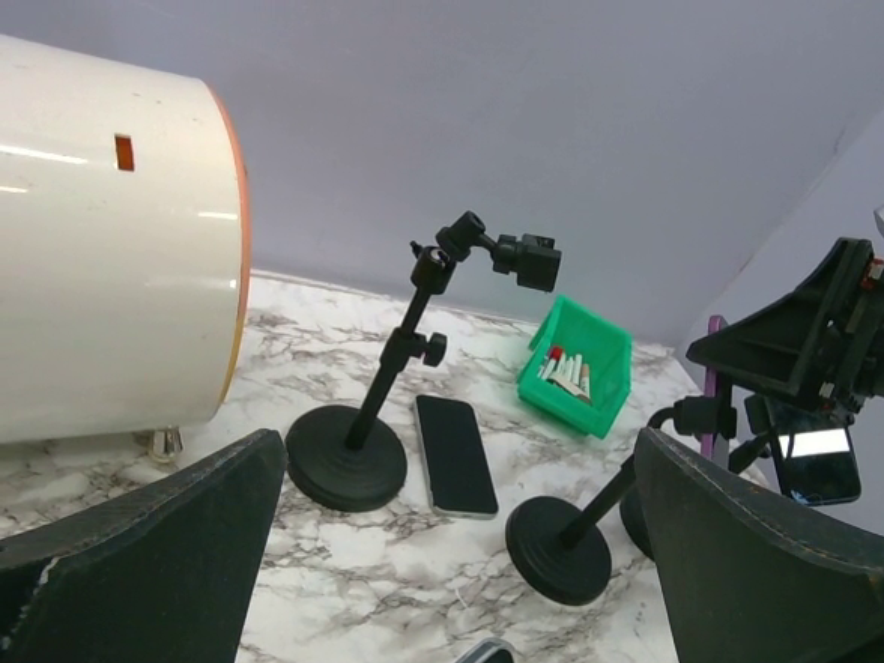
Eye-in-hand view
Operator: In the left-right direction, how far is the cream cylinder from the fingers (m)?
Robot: Left by 0.178 meters.
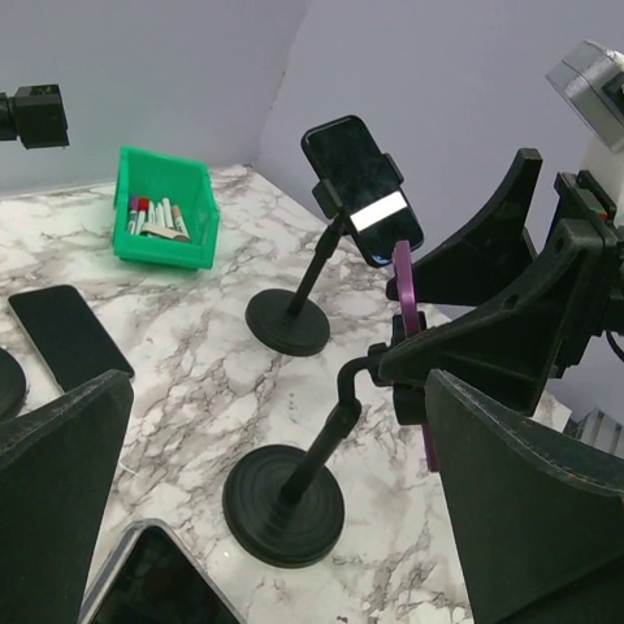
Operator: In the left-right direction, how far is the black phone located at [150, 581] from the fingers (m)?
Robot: Left by 0.061 meters.
